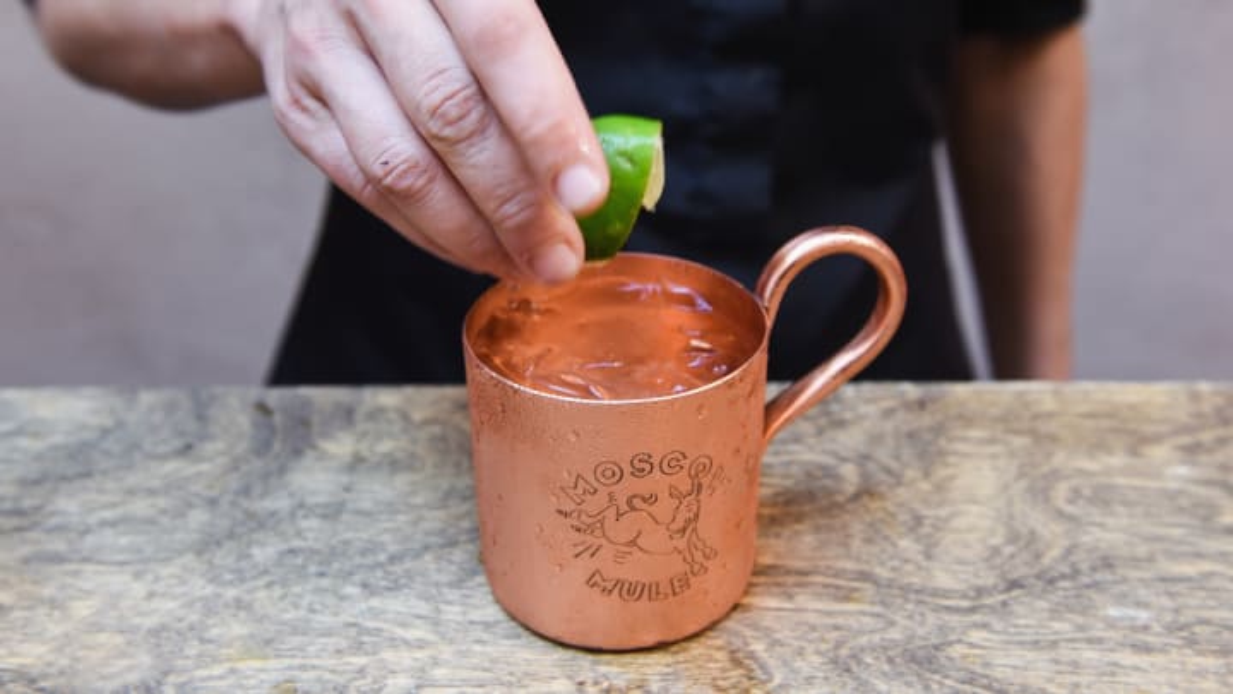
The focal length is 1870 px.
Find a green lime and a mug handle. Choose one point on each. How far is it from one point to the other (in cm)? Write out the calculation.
Green lime: at (625, 180), depth ≈ 49.6 cm
Mug handle: at (860, 341), depth ≈ 53.7 cm
Gap across the image ≈ 8.0 cm
Depth gap = 53.7 - 49.6 = 4.1 cm
Distance = sqrt(gap across the image^2 + depth gap^2) = sqrt(8.0^2 + 4.1^2) = 9.0 cm
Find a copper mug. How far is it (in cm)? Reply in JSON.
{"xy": [646, 466], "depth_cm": 49.3}
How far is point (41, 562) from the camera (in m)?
0.557
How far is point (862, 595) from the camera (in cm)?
54.4
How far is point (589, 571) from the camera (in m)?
0.509
